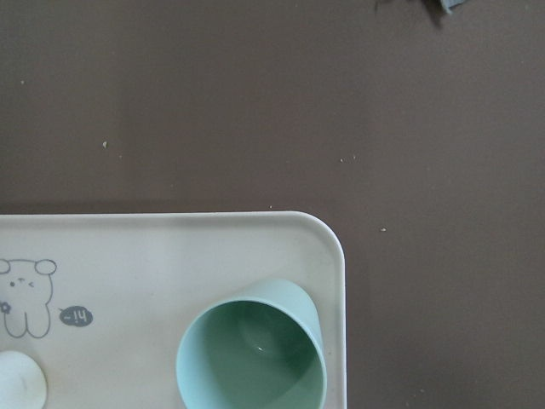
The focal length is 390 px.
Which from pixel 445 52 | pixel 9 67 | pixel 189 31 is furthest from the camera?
pixel 9 67

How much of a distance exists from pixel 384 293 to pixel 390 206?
58 millimetres

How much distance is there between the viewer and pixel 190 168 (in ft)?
0.914

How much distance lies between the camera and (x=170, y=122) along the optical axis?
0.279 metres

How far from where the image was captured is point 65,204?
298 millimetres

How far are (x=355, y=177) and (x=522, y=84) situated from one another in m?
0.113

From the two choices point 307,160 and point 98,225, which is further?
point 98,225

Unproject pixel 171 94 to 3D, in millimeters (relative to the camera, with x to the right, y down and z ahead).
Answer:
(-72, -77, 278)

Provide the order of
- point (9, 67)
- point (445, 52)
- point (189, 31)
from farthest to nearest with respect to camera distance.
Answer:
point (9, 67), point (189, 31), point (445, 52)

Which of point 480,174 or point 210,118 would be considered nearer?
point 480,174

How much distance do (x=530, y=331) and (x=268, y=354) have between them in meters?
0.168

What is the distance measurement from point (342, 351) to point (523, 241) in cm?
13.4

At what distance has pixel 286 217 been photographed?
0.863 feet

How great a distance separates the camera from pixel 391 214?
0.256 meters

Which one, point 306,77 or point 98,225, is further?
point 98,225

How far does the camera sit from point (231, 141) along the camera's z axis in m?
0.272

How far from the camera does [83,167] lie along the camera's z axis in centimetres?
29.3

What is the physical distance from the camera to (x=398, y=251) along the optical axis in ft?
0.843

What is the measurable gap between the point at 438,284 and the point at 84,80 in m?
0.285

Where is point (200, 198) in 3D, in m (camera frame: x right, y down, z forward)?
(-0.052, -0.003, 0.278)

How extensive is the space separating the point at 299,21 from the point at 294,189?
11.0 centimetres

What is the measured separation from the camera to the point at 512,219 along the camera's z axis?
9.59 inches

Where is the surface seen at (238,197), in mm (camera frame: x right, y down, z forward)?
(-24, -4, 273)
